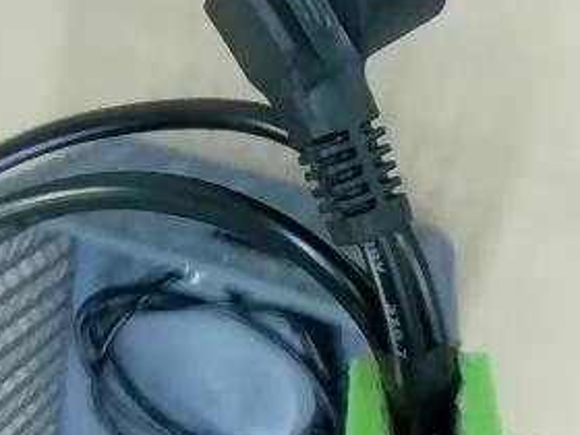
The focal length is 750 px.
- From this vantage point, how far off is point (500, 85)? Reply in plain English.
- The distance from the camera to point (500, 85) is 0.291 m.
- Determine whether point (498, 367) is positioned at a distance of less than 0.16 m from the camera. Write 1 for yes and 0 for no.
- 0
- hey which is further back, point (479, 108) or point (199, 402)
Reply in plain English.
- Of the two, point (479, 108) and point (199, 402), the farther is point (199, 402).
